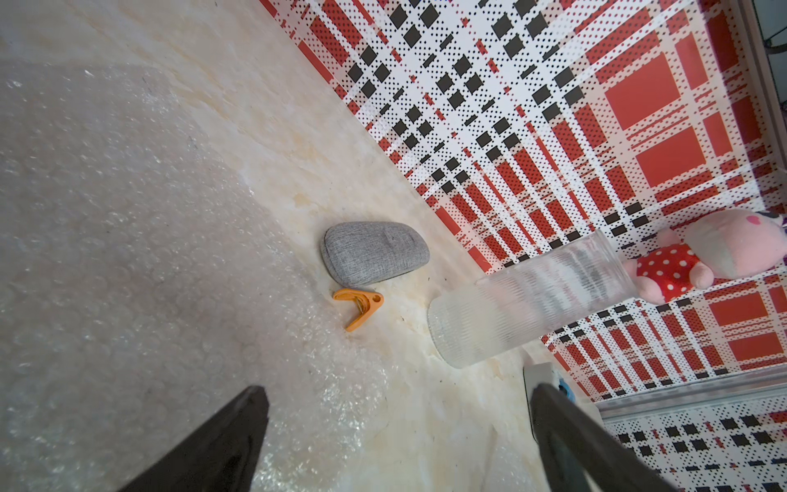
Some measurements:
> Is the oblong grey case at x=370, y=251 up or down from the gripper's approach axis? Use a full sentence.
In the gripper's frame, pointing straight at the oblong grey case at x=370, y=251 requires the gripper to move down.
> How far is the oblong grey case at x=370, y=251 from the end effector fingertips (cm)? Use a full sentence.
The distance separating the oblong grey case at x=370, y=251 from the fingertips is 17.1 cm.
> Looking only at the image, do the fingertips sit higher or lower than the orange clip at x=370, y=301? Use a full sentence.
In the image, the fingertips appear lower than the orange clip at x=370, y=301.
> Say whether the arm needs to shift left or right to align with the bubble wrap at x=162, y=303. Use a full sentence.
The bubble wrap at x=162, y=303 is positioned to the gripper's left.
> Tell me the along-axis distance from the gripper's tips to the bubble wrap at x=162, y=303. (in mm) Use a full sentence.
Ignoring sideways offset, the bubble wrap at x=162, y=303 is ahead of the fingertips along the gripper's axis by 62 mm.
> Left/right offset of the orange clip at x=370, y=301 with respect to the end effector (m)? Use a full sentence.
To line the gripper up with the orange clip at x=370, y=301, it needs to move 0.025 m to the left.
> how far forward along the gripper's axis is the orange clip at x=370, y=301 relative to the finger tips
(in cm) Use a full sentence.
For the fingertips to be even with the orange clip at x=370, y=301, the arm must advance 14.8 cm.
